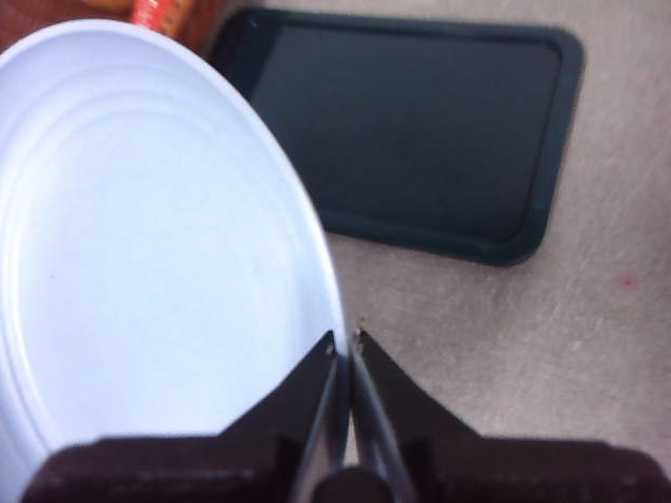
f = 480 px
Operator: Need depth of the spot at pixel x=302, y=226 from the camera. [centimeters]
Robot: 13.4
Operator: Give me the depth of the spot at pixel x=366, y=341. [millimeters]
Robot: 121
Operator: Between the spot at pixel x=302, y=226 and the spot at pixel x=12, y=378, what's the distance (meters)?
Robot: 0.140
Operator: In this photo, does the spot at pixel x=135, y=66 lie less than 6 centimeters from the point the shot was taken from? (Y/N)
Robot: N
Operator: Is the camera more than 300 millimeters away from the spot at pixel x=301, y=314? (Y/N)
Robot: N
